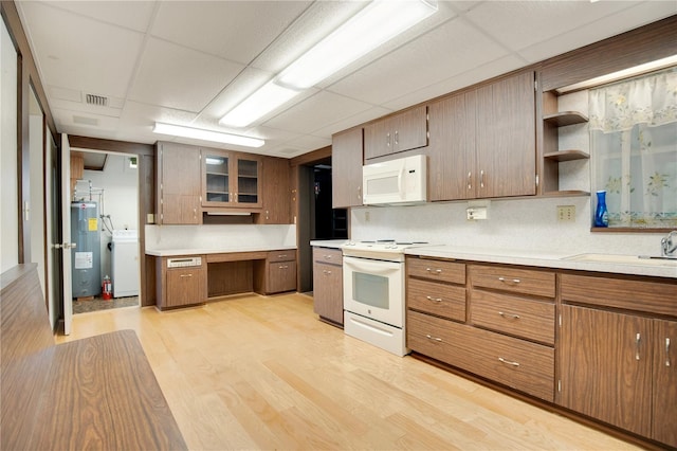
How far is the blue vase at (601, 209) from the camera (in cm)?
227.3
